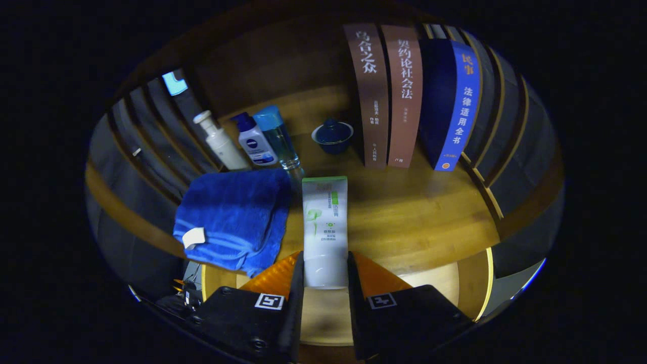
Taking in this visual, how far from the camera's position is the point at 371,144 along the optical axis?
229 mm

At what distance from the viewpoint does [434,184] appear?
22.9 centimetres

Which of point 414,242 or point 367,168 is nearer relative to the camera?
point 414,242

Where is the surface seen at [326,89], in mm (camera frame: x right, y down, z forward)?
(-2, -231, 279)

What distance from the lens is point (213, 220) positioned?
7.34 inches

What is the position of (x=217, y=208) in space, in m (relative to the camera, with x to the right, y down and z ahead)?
(-0.157, 0.032, 0.197)

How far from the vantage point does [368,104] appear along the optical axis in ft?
0.554

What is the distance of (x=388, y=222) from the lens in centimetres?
20.8

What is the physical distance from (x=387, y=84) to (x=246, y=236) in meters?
0.258

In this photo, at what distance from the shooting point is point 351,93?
11.25 inches

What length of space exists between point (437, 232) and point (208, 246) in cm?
31.9

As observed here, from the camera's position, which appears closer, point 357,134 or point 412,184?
point 412,184

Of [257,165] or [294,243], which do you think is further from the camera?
[257,165]

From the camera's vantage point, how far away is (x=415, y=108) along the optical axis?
16.0 cm

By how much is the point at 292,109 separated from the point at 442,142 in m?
0.304

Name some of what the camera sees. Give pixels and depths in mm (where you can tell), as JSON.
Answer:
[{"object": "pale wooden drawer", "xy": [434, 277]}, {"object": "wooden table", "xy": [419, 217], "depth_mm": 203}, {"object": "folded blue towel", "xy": [235, 217], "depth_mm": 184}, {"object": "white pump bottle", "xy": [219, 141], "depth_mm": 241}, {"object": "dark blue cap", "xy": [244, 123], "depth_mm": 243}, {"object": "light blue cap", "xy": [270, 119], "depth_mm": 211}]

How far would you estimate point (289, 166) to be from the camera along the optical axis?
0.981 ft

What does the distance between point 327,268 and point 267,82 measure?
0.371m
